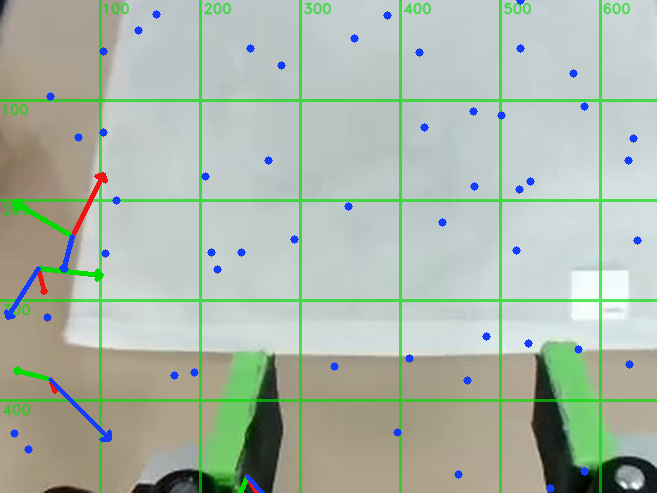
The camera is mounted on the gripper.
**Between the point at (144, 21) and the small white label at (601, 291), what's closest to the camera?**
small white label at (601, 291)

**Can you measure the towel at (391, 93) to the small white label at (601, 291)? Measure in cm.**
16.8

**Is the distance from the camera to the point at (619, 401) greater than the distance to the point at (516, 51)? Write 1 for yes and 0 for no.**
0

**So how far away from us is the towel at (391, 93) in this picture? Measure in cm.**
42.9

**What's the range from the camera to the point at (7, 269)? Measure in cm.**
42.9

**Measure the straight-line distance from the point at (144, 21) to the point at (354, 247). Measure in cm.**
21.5

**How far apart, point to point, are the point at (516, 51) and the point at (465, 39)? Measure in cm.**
3.2

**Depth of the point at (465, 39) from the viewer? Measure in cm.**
43.4

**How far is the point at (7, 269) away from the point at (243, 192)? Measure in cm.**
15.9

